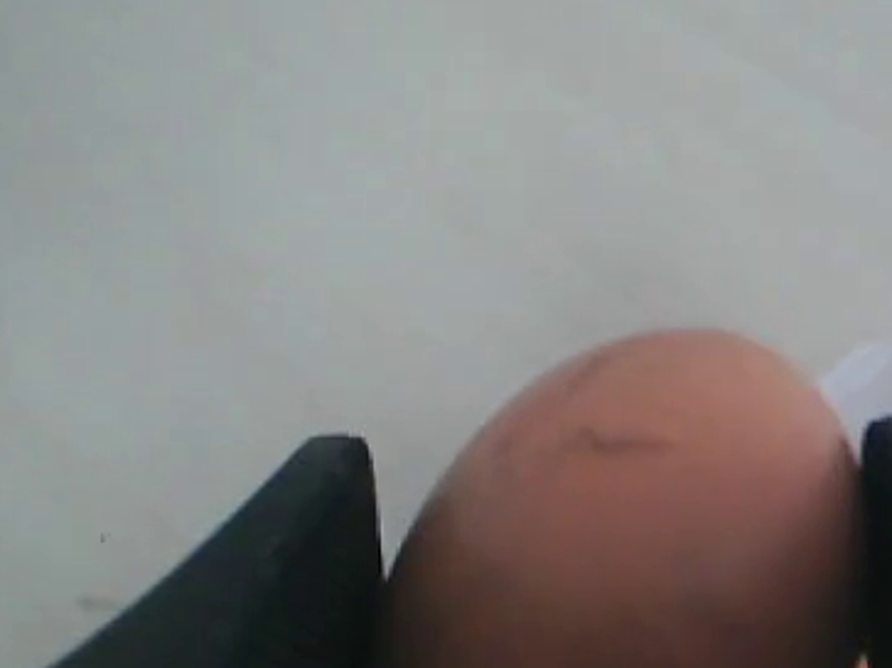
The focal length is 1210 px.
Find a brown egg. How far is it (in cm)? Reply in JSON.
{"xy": [620, 632], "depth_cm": 9.4}
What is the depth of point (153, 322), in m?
0.373
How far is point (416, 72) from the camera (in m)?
0.424
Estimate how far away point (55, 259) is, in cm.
39.2
